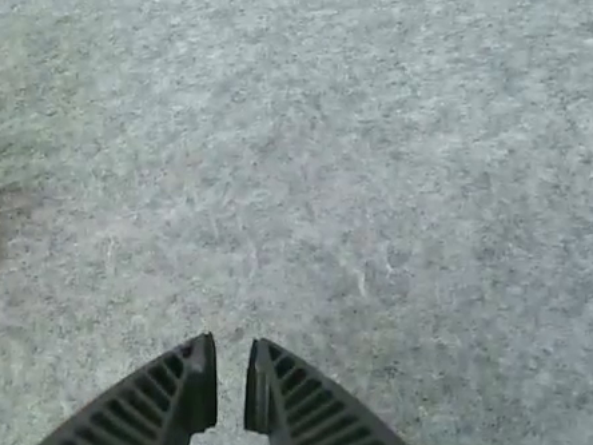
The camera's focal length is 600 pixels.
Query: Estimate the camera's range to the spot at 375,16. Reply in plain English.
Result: Approximately 28.1 centimetres.
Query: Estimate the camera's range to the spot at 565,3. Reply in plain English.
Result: Approximately 26.6 centimetres.
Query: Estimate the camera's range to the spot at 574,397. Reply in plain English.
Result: Approximately 18.7 centimetres.
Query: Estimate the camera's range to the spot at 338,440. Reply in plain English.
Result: Approximately 9.8 centimetres.
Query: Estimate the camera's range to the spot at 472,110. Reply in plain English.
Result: Approximately 24.5 centimetres.
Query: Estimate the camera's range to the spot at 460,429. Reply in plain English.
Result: Approximately 18.7 centimetres.
